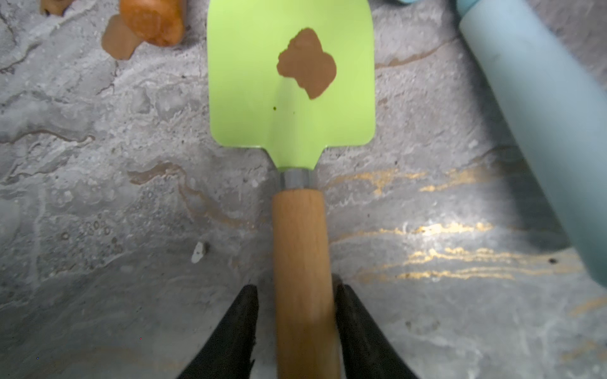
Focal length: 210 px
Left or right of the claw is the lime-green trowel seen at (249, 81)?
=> left
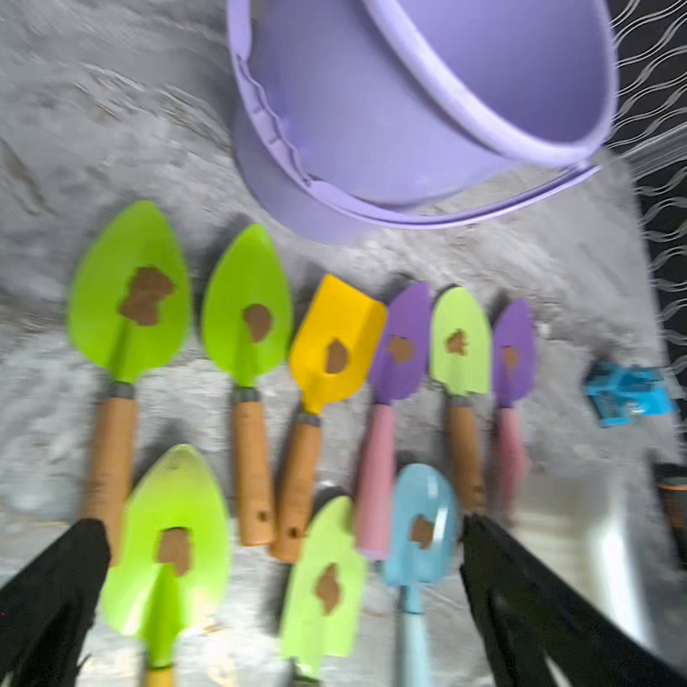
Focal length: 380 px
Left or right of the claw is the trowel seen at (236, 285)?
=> left
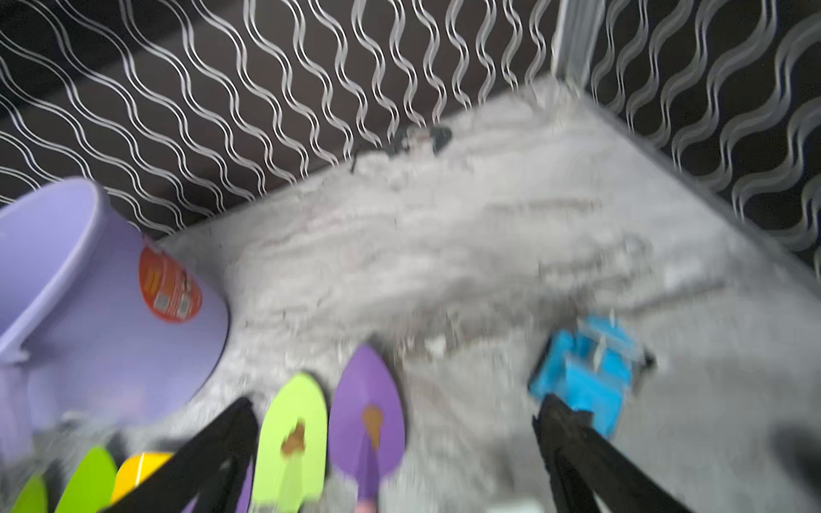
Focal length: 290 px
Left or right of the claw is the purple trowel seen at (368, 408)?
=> left
